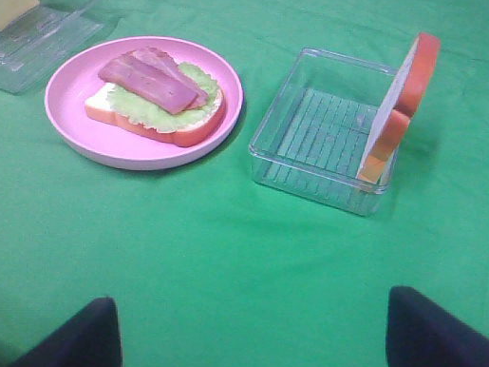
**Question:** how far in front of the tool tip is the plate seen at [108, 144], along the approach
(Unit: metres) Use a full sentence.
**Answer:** Along the tool axis, the plate seen at [108, 144] sits beyond the tool tip by 0.379 m.

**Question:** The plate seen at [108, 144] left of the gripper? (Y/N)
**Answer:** Y

